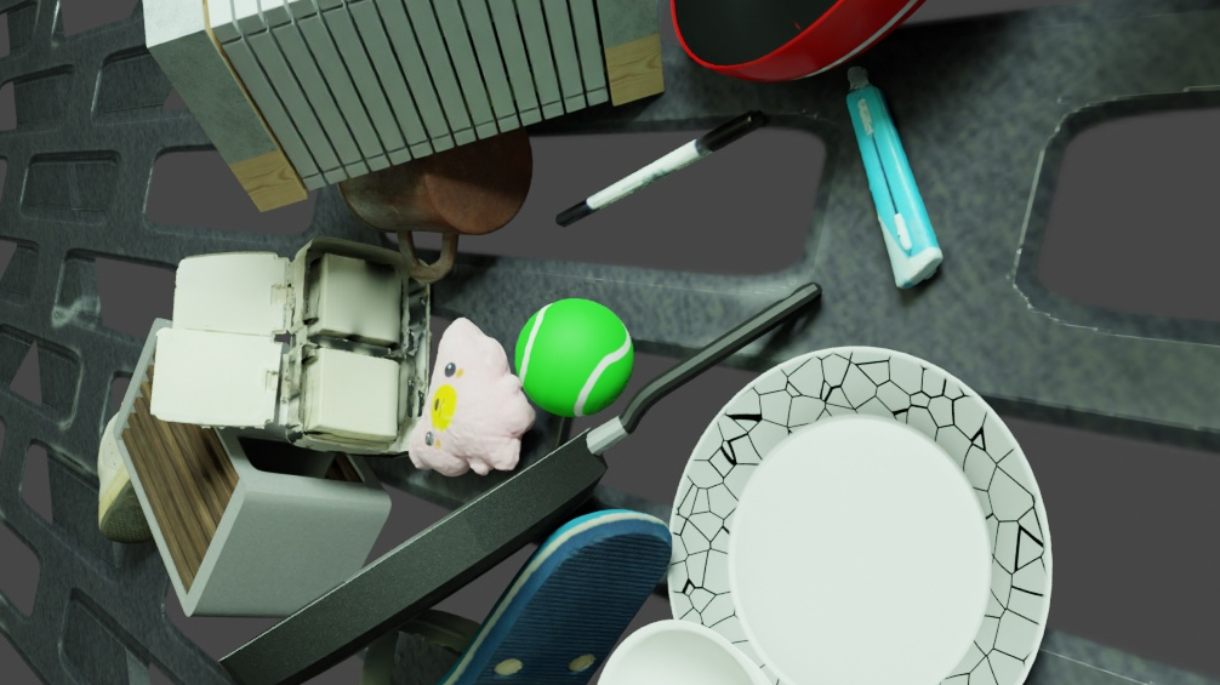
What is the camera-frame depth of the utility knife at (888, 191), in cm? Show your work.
Edge pixels: (859, 66), (919, 284)
Actual size across the line of sight ≈ 10.3 cm
Size in the image = √((919 − 859)² + (284 − 66)²) = 226 px
Focal length ≈ 1110 px
Distance from the camera = focal length × actual size / size in the image = 1110 × 10.3 / 226 = 50.6 cm
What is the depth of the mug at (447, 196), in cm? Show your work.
Edge pixels: (347, 206), (532, 152)
Actual size across the line of sight ≈ 12.6 cm
Size in the image = √((532 − 347)² + (206 − 152)²) = 193 px
Distance from the camera = focal length × actual size / size in the image = 1110 × 12.6 / 193 = 72.5 cm
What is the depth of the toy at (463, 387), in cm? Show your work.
Edge pixels: (468, 319), (421, 470)
Actual size across the line of sight ≈ 9.8 cm
Size in the image = √((468 − 421)² + (470 − 319)²) = 158 px
Distance from the camera = focal length × actual size / size in the image = 1110 × 9.8 / 158 = 68.8 cm
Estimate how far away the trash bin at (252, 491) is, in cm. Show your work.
Edge pixels: (127, 389), (365, 563)
Actual size across the line of sight ≈ 22.6 cm
Size in the image = √((365 − 127)² + (563 − 389)²) = 295 px
Distance from the camera = focal length × actual size / size in the image = 1110 × 22.6 / 295 = 85.0 cm
